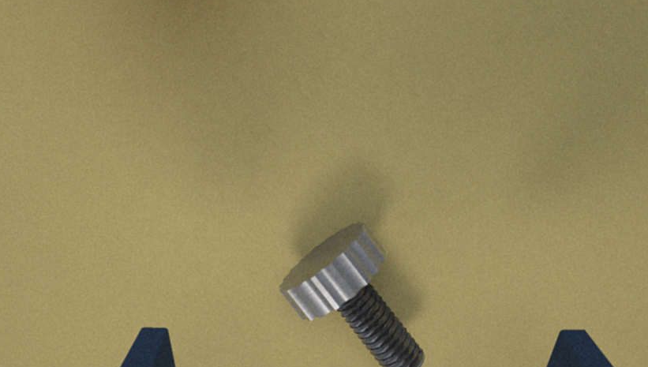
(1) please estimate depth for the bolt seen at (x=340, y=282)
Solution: 14.2 cm.
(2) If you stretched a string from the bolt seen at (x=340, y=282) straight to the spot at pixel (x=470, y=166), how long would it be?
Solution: 7.1 cm.
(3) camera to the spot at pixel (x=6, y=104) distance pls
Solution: 17.6 cm.
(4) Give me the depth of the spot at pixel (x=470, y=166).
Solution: 17.4 cm.
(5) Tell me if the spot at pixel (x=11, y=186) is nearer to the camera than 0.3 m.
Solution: Yep.
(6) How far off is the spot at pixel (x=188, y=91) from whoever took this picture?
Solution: 17.3 cm.
